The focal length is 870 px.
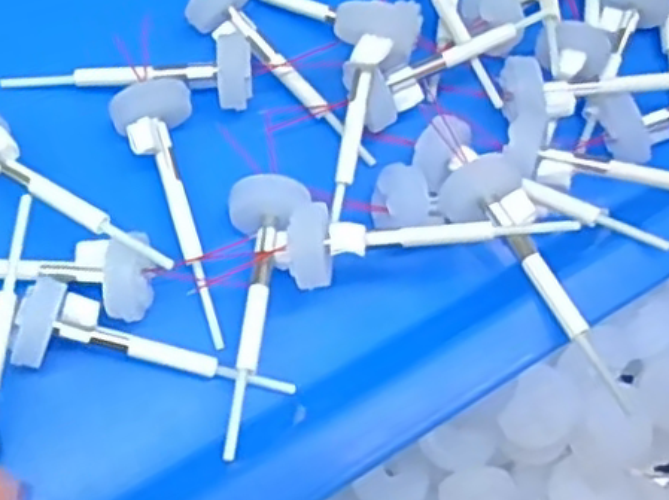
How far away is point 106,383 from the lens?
211mm

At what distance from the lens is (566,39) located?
246 millimetres

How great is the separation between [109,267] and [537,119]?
0.12 meters

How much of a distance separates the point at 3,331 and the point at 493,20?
0.511 ft

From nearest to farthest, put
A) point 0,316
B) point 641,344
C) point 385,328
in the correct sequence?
point 0,316
point 385,328
point 641,344

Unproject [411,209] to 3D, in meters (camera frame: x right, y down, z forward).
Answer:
(0.019, -0.010, 0.221)

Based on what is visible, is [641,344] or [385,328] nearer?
[385,328]

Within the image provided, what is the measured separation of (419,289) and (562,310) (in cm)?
4.0

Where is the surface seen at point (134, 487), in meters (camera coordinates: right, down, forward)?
(-0.045, 0.053, 0.200)

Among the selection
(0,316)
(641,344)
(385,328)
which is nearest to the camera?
(0,316)

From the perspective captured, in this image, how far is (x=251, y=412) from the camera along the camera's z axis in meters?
0.21

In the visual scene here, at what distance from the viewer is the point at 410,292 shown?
0.744ft

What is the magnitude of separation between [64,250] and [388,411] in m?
0.09

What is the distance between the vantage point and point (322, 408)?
0.21 metres

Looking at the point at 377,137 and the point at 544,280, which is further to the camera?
the point at 377,137

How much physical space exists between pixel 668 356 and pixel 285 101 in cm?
12.6

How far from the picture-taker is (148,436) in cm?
20.7

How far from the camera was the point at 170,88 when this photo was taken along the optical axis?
0.739 feet

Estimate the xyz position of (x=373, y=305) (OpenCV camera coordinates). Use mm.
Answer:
(10, 14, 227)

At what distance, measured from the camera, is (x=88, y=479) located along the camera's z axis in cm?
20.0

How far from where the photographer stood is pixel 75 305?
0.20 metres

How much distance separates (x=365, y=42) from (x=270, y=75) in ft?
0.11

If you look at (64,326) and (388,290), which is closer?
(64,326)
